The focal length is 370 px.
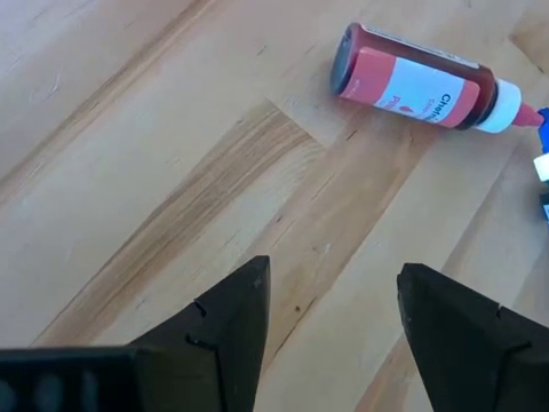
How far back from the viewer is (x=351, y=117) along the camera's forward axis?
19.6cm

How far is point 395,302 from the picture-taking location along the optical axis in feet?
0.600

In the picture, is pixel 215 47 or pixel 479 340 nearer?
pixel 479 340

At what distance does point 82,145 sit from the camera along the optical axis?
17.1cm

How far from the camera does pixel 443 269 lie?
0.190 meters

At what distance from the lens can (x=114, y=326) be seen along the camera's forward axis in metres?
0.161

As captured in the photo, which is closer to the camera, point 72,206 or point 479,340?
point 479,340

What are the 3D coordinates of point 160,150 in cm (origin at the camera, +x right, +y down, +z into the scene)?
(-5.2, -2.6, 17.6)

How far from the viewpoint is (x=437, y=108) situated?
0.178 metres

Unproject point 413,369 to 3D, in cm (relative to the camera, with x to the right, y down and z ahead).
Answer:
(7.0, 8.2, 17.9)

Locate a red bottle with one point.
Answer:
(421, 92)

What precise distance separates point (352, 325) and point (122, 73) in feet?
0.532

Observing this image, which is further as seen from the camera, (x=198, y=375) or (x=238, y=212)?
(x=238, y=212)

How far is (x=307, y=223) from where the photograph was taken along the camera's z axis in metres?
0.182

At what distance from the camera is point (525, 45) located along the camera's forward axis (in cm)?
22.6

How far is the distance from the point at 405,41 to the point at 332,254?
0.357ft

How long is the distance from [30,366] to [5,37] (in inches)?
7.50
